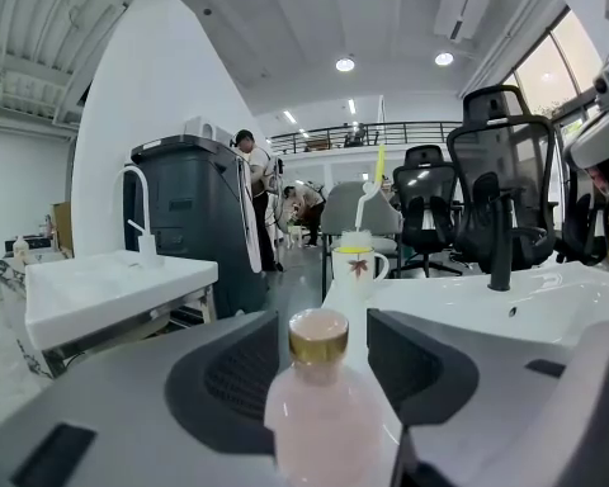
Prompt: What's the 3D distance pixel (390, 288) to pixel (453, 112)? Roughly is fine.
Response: 7.3 metres.

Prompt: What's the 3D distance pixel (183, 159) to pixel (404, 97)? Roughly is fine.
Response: 6.7 metres.

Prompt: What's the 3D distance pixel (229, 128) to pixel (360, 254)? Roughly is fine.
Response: 3.2 metres.

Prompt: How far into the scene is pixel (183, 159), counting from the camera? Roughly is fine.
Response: 0.8 metres.

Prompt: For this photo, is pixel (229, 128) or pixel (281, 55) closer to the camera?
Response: Pixel (229, 128).

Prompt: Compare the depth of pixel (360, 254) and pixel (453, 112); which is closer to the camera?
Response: Pixel (360, 254).

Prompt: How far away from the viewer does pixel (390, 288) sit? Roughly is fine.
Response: 0.4 metres.

